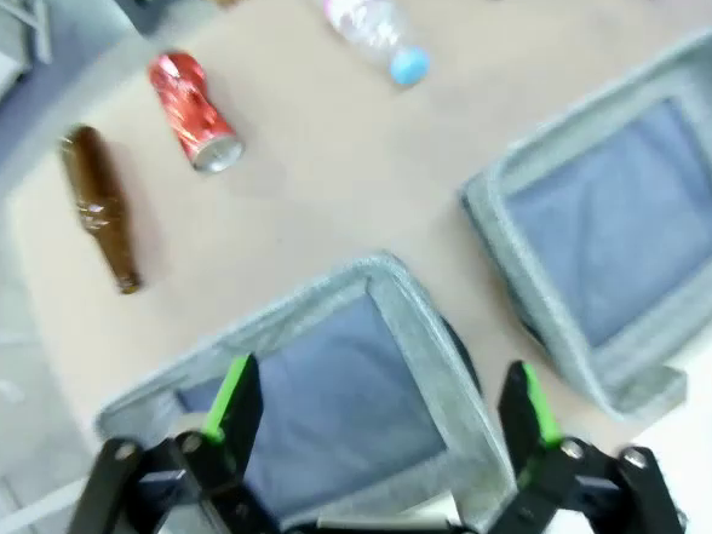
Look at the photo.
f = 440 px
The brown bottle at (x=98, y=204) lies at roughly 386 mm from the camera.
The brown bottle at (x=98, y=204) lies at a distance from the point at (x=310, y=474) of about 336 mm.
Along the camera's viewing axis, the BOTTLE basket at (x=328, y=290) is 311 mm out.
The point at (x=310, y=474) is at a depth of 381 mm.
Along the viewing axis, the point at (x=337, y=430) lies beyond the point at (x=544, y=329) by 87 mm.
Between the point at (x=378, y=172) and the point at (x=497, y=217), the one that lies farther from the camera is the point at (x=378, y=172).
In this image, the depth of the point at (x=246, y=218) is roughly 405 mm.
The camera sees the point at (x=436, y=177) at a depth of 377 mm.
